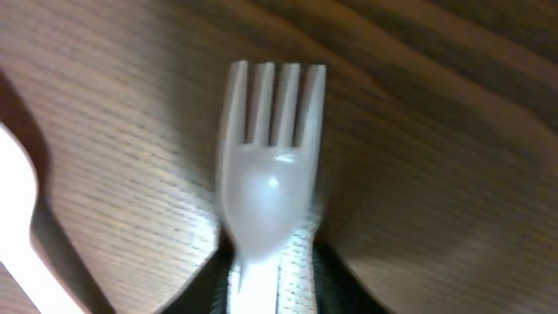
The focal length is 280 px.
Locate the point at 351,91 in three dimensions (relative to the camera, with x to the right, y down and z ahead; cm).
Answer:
(1.8, -1.7, 7.1)

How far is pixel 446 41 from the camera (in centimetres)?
6.5

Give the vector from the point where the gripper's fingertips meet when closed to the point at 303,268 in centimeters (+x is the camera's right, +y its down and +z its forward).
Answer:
(0.9, 0.5, 0.5)

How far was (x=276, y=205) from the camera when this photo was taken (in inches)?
3.20

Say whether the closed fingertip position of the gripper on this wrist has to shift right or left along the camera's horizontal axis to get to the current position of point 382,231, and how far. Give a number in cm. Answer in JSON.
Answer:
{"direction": "right", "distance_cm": 3.4}

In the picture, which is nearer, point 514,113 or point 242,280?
point 514,113

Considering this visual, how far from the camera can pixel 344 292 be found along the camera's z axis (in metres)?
0.061

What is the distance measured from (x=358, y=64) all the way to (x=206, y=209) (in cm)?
6.2

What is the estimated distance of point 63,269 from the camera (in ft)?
0.343

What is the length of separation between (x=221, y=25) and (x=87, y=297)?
11.7 centimetres

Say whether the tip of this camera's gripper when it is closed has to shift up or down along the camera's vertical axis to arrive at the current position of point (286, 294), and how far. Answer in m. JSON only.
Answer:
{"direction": "down", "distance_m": 0.018}

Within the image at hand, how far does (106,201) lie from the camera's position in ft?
0.302

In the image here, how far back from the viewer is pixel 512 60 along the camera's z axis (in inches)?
2.59

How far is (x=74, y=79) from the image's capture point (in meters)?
0.074

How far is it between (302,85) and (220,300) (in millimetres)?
57

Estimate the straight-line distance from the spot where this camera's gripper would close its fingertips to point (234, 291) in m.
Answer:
0.020

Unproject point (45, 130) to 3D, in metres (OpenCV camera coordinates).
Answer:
(-0.069, -0.008, 0.082)

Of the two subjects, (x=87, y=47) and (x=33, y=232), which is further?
(x=33, y=232)

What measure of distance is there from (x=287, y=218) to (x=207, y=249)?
3.4cm

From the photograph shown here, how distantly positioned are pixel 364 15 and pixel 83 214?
10.5 centimetres

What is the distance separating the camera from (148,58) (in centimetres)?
7.1

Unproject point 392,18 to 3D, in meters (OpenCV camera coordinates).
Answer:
(0.025, -0.031, 0.063)

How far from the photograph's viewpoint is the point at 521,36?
6.3cm

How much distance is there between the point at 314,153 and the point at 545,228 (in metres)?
0.077
